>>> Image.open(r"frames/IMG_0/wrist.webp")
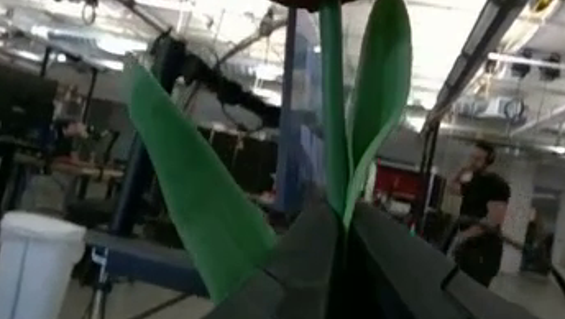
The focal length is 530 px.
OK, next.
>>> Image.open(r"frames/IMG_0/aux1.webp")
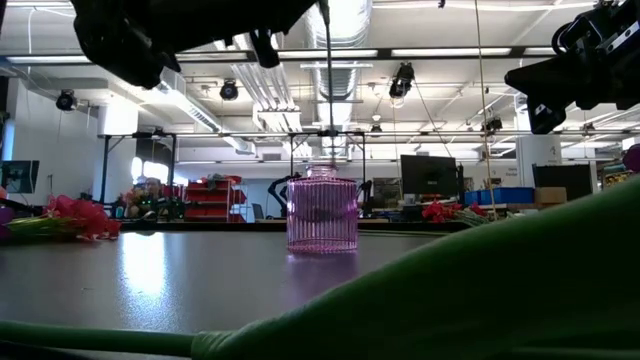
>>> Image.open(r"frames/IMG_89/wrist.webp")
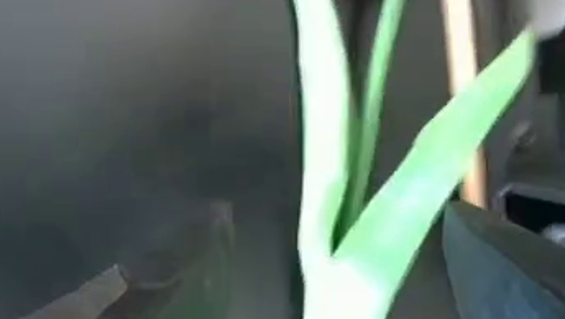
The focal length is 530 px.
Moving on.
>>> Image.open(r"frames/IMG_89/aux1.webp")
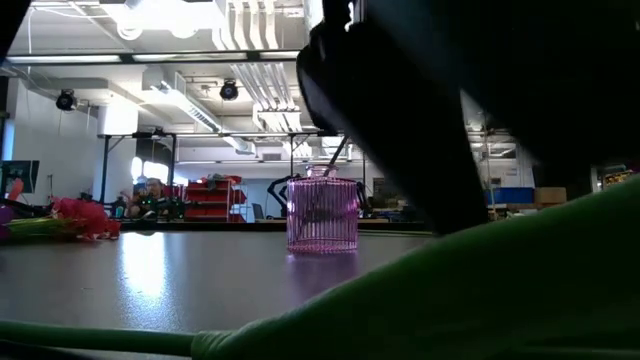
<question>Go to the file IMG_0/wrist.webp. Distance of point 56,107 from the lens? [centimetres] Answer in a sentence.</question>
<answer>The estimated depth of point 56,107 from the camera is 480.4cm.</answer>
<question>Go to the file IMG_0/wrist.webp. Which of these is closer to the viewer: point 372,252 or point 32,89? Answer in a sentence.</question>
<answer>Looking at point 372,252 and point 32,89, the camera sits closer to point 372,252.</answer>
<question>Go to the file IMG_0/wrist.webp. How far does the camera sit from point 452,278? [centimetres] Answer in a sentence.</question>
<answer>The depth of point 452,278 is 7.2cm.</answer>
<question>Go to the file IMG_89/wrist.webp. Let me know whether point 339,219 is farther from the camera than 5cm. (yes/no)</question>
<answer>yes</answer>
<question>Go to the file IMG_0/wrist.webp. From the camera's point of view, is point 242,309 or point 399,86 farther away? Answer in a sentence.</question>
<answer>Measured from the camera, the farther of point 399,86 and point 242,309 is point 399,86.</answer>
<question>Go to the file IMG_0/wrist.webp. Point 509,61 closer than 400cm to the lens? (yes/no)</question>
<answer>no</answer>
